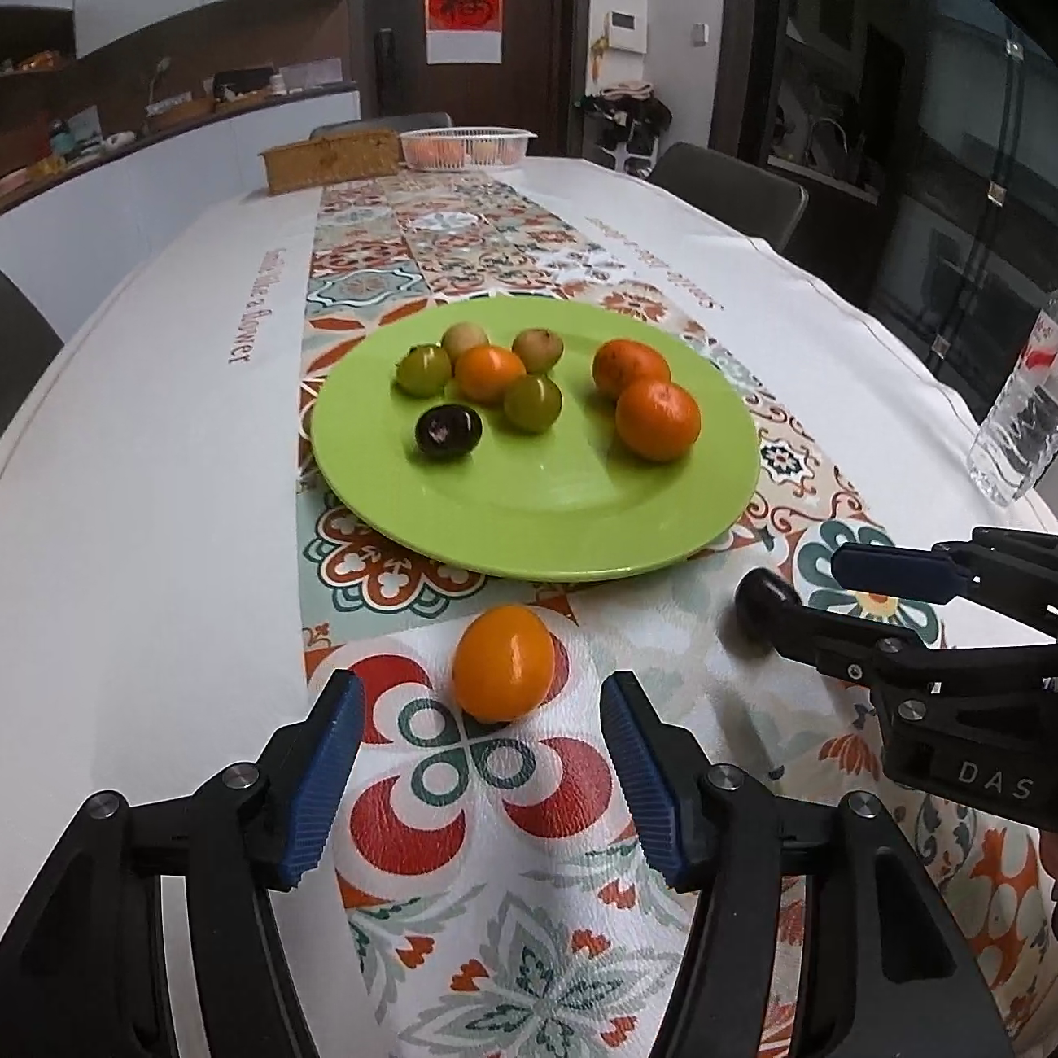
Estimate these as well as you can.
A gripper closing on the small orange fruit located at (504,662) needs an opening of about 31 mm.
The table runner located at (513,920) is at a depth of 118 mm.
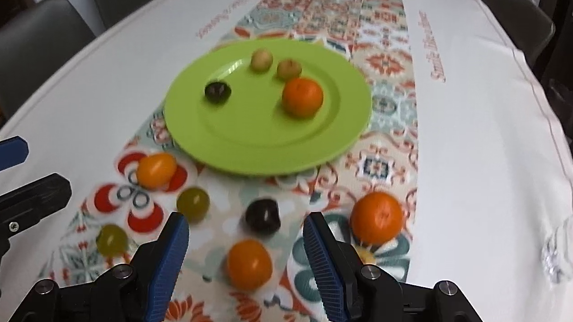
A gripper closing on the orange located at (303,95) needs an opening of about 39 mm.
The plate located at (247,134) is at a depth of 266 mm.
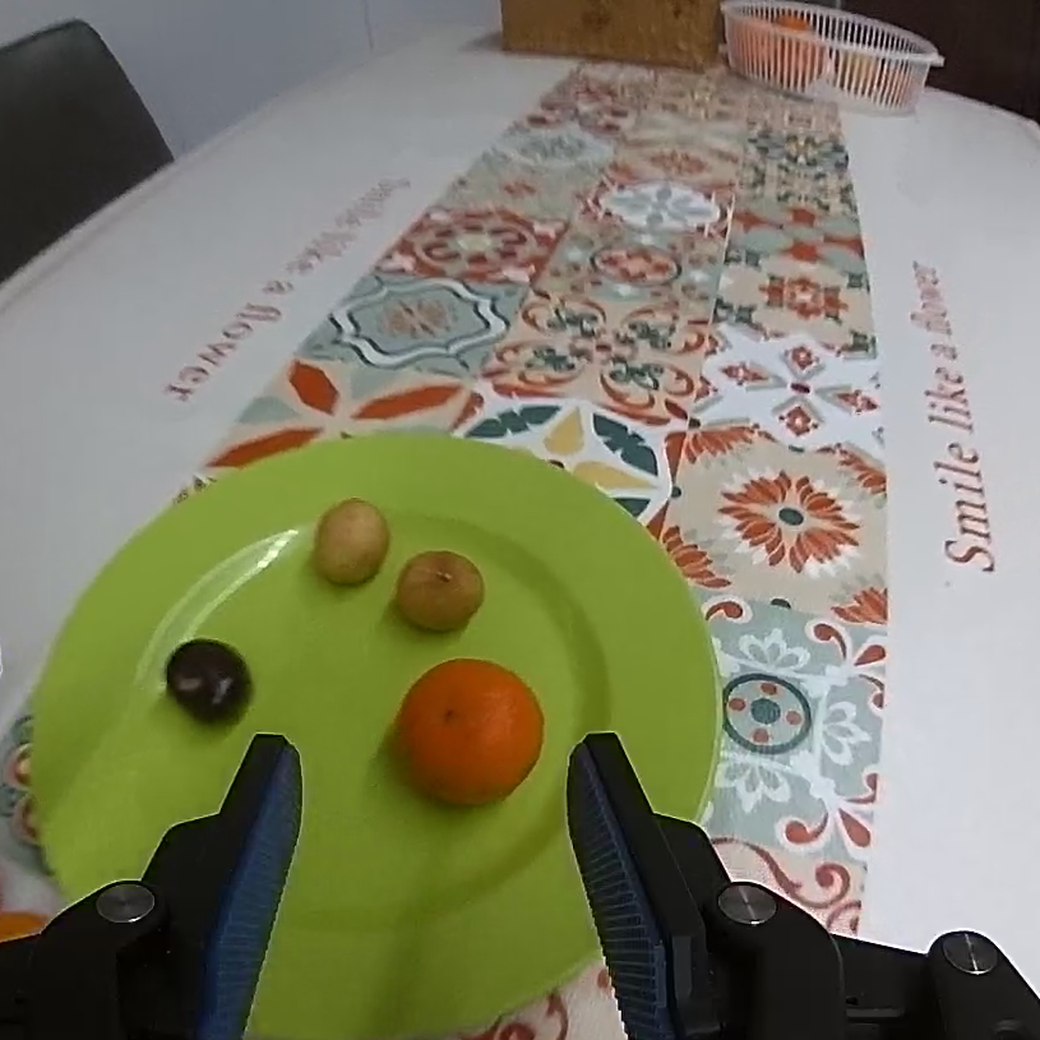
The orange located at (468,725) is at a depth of 204 mm.
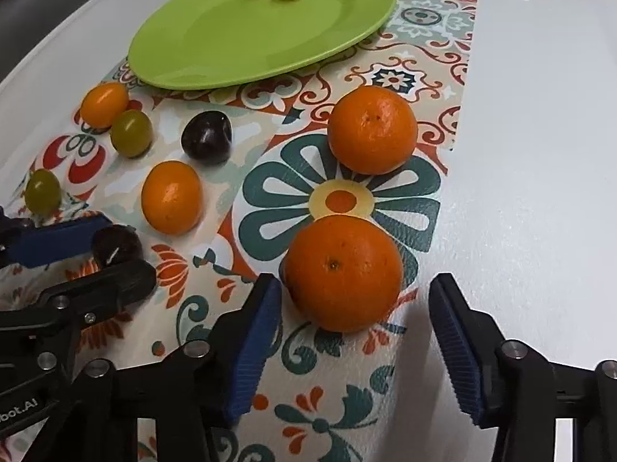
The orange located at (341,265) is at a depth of 108 mm.
